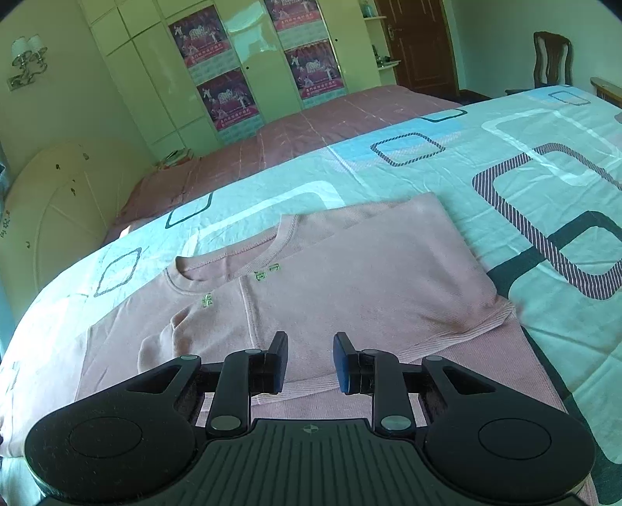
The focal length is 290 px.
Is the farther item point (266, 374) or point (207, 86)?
point (207, 86)

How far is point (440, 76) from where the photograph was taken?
2517 mm

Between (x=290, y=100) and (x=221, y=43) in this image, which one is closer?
(x=221, y=43)

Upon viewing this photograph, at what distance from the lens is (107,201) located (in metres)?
1.351

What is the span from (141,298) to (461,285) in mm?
409

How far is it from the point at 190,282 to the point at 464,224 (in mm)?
348

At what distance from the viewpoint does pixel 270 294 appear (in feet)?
0.987

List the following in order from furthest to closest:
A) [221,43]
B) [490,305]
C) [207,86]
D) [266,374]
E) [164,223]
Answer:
[207,86], [221,43], [164,223], [490,305], [266,374]

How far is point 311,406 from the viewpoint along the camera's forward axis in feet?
0.674

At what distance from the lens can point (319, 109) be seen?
162.0 cm

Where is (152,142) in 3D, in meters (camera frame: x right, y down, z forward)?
(-1.368, -1.090, 2.065)

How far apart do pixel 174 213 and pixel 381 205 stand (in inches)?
16.77

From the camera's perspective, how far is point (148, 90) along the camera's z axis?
175.5cm

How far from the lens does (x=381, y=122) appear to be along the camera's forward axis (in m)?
1.140

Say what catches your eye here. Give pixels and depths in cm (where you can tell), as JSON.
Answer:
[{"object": "pink long-sleeved sweater", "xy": [350, 280], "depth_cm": 28.1}, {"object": "wooden chair", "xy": [552, 58]}, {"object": "white headboard", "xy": [58, 217]}, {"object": "patterned bedsheet", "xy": [505, 155], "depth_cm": 35.7}]

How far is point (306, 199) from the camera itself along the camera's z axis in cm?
42.1

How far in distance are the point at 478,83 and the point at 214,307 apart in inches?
139.12

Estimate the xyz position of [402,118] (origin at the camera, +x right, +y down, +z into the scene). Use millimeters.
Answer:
(397, -654, 1098)
